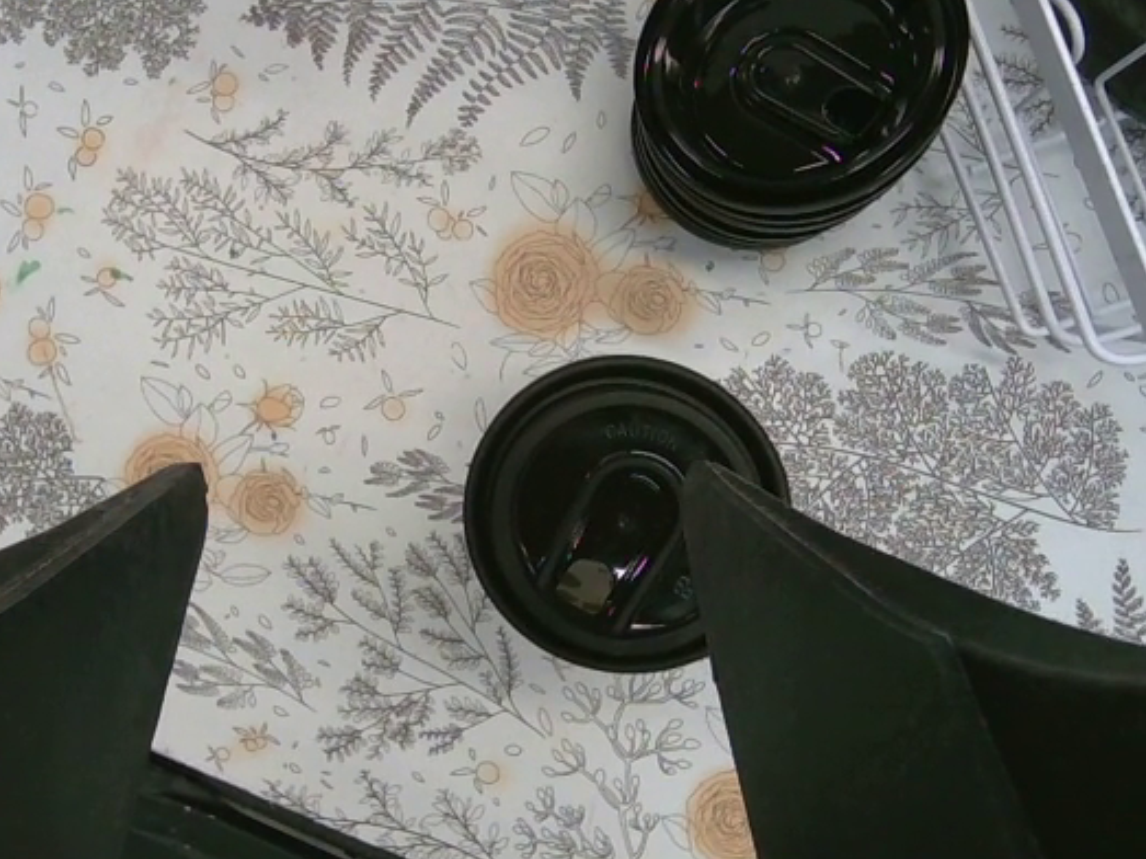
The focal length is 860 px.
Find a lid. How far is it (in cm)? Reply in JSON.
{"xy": [573, 494], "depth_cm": 23.0}
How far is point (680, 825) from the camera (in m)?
0.331
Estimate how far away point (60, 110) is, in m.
0.360
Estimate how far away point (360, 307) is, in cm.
34.6
